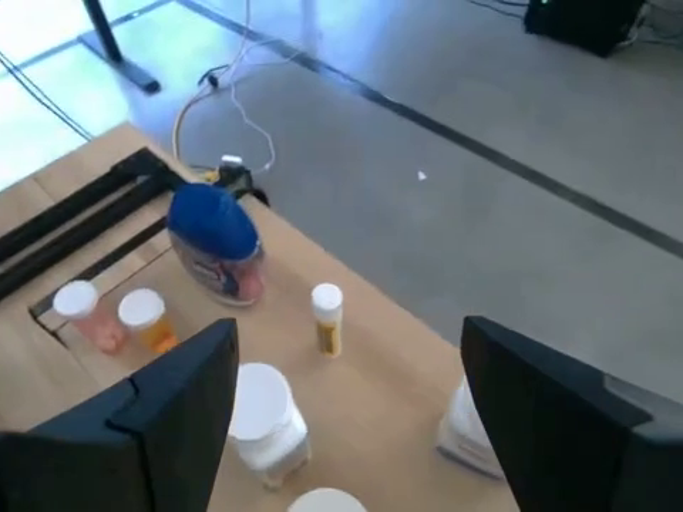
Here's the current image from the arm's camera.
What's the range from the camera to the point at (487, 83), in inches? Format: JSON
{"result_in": 86.1}
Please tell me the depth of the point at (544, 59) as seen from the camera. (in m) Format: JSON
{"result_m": 2.299}
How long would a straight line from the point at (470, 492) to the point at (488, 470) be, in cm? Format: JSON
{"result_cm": 2.8}
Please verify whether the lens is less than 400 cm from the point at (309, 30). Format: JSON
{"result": true}
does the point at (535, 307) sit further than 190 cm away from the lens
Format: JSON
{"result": false}
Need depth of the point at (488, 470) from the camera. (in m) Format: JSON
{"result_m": 0.260}
